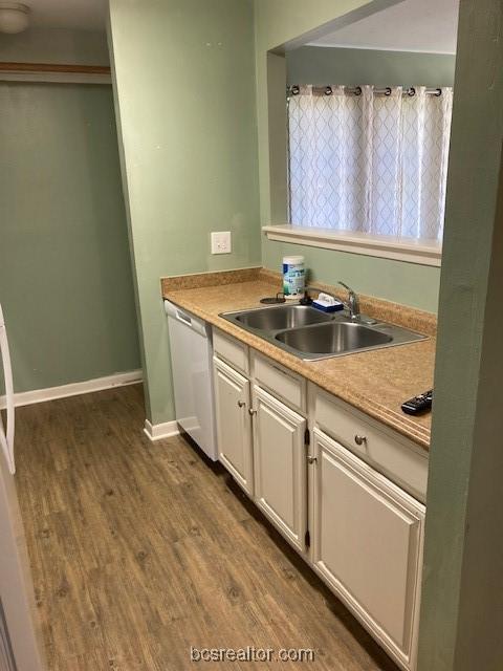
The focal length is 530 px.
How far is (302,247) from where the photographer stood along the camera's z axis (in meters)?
2.73

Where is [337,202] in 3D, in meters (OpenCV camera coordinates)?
(0.62, -0.94, 3.76)

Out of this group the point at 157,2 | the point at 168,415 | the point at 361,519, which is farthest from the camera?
the point at 168,415

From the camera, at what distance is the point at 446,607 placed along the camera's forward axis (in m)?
1.13

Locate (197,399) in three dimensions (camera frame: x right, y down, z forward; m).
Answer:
(-0.28, 0.33, 2.72)

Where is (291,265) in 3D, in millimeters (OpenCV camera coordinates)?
(196, -339, 2570)

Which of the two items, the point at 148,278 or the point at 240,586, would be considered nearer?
the point at 240,586

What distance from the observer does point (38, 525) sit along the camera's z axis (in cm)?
239

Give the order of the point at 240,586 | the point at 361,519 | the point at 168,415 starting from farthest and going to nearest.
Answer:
the point at 168,415 → the point at 240,586 → the point at 361,519

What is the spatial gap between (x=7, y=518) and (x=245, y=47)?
260 cm

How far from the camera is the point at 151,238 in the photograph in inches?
113

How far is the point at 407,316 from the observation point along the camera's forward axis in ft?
6.84

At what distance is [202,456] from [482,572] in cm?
196

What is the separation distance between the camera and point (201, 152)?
2.87 meters

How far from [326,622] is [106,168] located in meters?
3.06

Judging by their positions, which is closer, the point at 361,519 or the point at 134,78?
the point at 361,519

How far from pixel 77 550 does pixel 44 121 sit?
2636 millimetres

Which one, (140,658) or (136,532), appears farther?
(136,532)

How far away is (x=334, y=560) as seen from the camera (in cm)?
174

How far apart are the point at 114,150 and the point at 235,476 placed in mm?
2415

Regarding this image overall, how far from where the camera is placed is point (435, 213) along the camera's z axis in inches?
161

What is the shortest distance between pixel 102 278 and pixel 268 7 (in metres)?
2.04

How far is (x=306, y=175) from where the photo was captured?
3586mm
